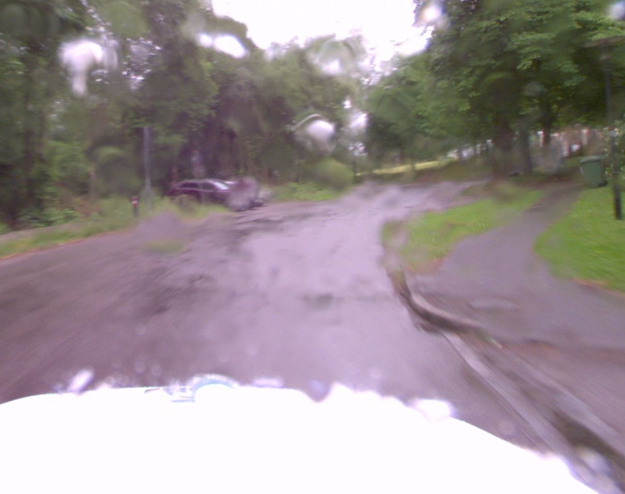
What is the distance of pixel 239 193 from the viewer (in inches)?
1105

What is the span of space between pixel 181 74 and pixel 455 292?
134 feet

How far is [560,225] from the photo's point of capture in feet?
38.6

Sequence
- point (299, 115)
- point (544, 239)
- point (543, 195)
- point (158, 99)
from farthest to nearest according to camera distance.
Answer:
point (299, 115), point (158, 99), point (543, 195), point (544, 239)

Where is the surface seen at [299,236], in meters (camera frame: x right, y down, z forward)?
(-0.43, -0.28, 13.69)

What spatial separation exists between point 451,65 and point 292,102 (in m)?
21.3

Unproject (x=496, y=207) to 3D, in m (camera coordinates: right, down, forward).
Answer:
(5.06, -1.24, 17.59)

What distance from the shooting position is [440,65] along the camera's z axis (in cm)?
2580

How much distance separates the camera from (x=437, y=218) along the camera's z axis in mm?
16174

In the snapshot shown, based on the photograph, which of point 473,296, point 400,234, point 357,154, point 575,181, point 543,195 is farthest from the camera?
point 357,154

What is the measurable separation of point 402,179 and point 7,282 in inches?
2356

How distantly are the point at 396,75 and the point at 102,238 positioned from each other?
2250 inches

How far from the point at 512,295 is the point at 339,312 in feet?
6.14

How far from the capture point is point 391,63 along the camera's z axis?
65036 millimetres

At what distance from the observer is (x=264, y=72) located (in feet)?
154

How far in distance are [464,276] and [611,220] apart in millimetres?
4650

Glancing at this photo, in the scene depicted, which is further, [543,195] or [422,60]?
[422,60]

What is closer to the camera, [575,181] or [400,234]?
[400,234]

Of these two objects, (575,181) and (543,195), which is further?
(575,181)

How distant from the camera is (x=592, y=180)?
69.1ft

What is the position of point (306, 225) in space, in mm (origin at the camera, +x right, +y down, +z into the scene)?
(-294, -648, 16324)

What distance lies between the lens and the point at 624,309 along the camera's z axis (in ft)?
20.2

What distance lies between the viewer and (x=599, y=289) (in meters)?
7.17
